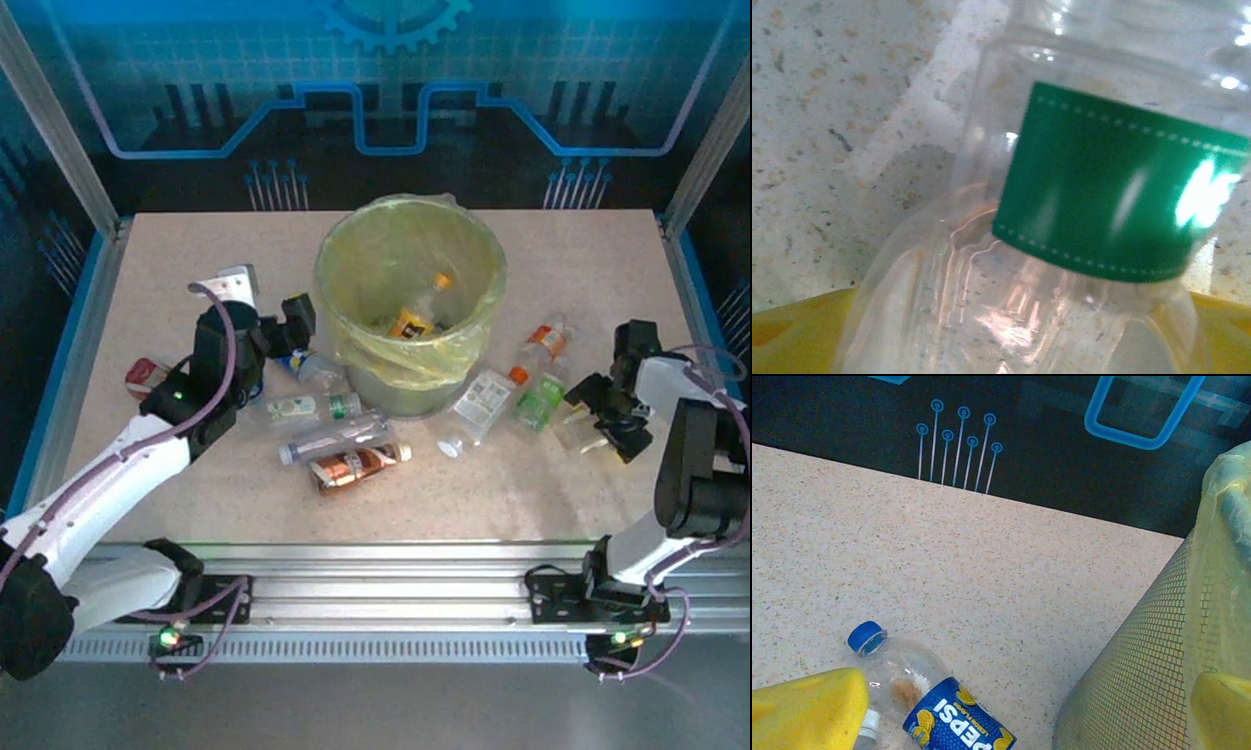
**How much lateral travel brings the tool tip in line with the blue-capped Pepsi bottle located at (943, 714) (cm)?**
left: 6.6 cm

**How far is it, along the gripper's heading, from the fingertips to the blue-capped Pepsi bottle located at (943, 714) (cm)?**
10.8 cm

